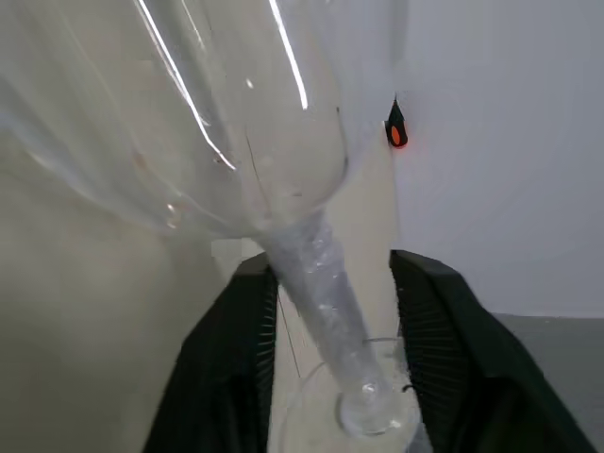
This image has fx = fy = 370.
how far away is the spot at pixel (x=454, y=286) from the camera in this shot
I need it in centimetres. 7 cm
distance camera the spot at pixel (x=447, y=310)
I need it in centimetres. 7 cm
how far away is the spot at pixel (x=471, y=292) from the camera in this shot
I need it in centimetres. 7 cm
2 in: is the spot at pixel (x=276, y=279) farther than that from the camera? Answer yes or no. yes
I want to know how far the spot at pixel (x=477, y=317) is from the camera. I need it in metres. 0.07 m
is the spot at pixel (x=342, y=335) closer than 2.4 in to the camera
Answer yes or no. no
